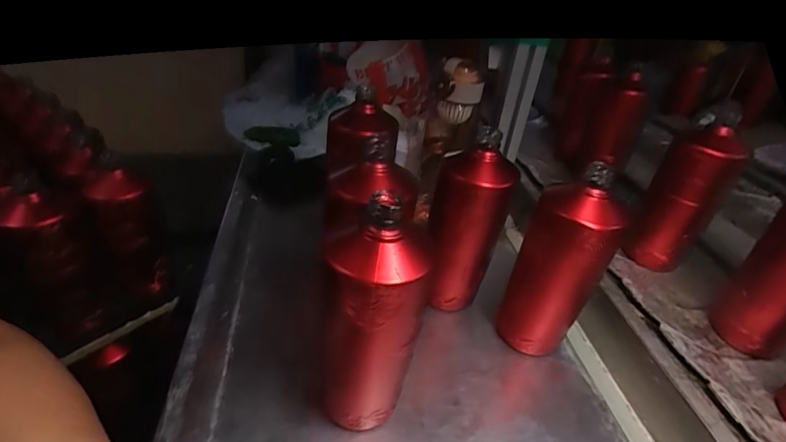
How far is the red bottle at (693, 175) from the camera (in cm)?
59.2
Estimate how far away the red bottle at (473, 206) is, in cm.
50.1
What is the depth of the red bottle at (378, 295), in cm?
35.4
